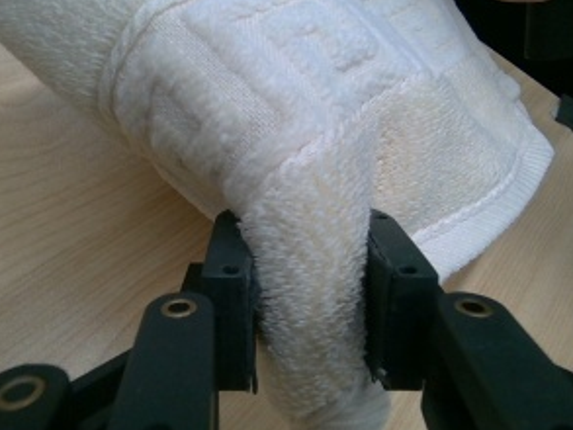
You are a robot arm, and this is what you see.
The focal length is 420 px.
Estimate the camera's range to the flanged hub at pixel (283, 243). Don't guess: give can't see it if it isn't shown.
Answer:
can't see it
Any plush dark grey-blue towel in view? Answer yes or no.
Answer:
No
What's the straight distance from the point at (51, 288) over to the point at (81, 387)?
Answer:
Approximately 91mm
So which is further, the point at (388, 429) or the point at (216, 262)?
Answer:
The point at (388, 429)
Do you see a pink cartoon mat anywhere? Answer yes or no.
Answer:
No
